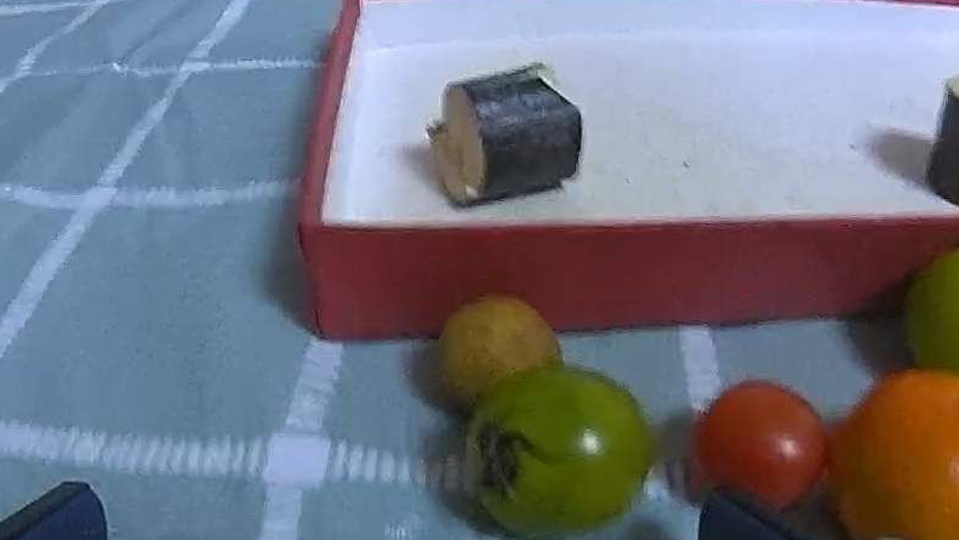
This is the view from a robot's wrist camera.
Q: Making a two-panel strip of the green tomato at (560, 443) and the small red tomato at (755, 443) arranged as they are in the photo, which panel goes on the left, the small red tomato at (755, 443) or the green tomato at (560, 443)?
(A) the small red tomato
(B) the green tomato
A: (B)
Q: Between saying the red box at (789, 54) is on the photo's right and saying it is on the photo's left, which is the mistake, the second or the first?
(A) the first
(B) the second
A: (B)
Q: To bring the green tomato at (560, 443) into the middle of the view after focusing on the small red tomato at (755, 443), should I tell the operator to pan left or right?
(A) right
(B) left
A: (B)
